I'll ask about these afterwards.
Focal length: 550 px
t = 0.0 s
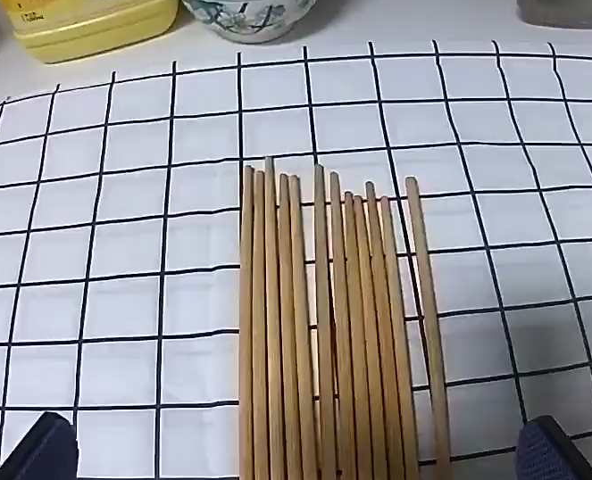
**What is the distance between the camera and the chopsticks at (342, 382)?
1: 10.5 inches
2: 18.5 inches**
1: 10.5 inches

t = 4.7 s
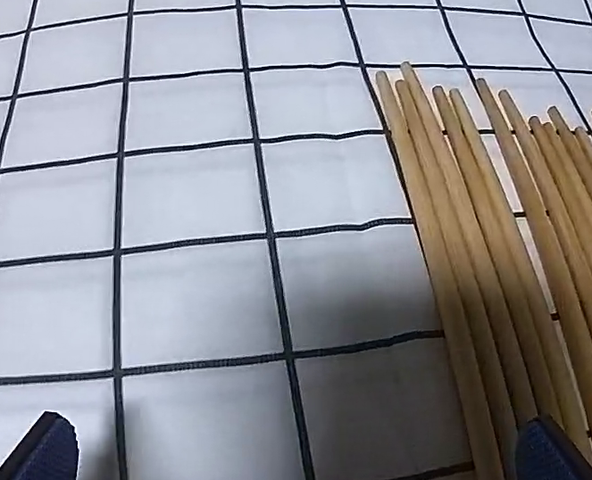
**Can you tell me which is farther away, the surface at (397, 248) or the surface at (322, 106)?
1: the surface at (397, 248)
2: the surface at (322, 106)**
2: the surface at (322, 106)

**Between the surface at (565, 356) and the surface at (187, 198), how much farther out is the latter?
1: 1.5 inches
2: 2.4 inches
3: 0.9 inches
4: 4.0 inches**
3: 0.9 inches

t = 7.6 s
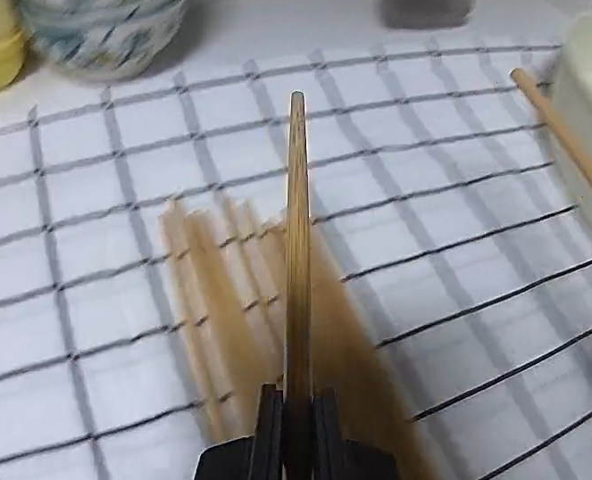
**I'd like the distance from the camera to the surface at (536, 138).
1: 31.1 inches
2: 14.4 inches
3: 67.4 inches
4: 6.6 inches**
2: 14.4 inches

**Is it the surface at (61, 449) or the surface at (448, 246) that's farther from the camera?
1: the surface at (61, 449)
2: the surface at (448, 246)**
2: the surface at (448, 246)

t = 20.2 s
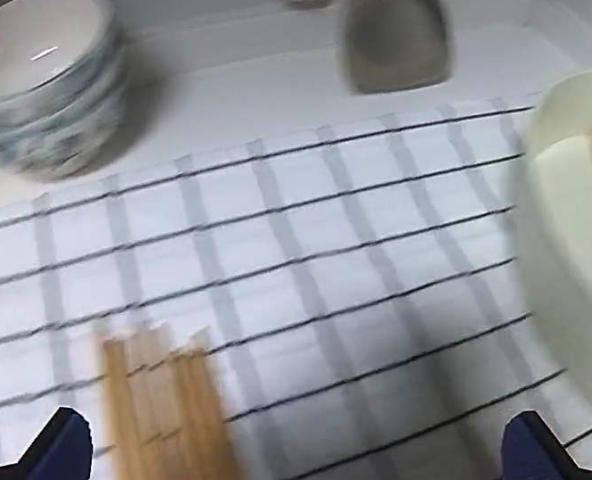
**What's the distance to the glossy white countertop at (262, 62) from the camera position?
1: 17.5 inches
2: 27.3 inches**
1: 17.5 inches

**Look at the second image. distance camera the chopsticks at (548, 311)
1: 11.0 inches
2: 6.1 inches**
2: 6.1 inches

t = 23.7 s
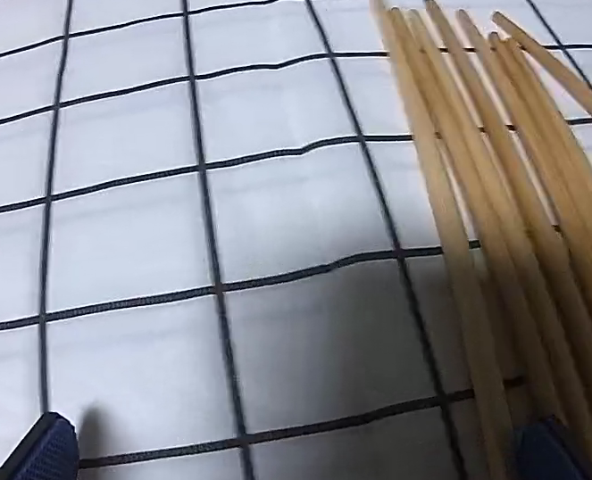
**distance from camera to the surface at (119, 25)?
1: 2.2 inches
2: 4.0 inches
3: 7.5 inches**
3: 7.5 inches

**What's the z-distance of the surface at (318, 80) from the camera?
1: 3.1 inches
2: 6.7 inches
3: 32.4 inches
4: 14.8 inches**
2: 6.7 inches

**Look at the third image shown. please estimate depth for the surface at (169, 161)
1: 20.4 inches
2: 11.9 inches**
2: 11.9 inches

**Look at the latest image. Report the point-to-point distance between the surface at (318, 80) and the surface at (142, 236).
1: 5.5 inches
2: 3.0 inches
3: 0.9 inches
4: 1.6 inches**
2: 3.0 inches

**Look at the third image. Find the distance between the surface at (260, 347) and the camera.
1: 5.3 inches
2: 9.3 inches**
2: 9.3 inches

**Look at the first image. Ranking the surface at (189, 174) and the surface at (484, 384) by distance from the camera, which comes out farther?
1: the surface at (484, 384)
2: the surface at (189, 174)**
2: the surface at (189, 174)

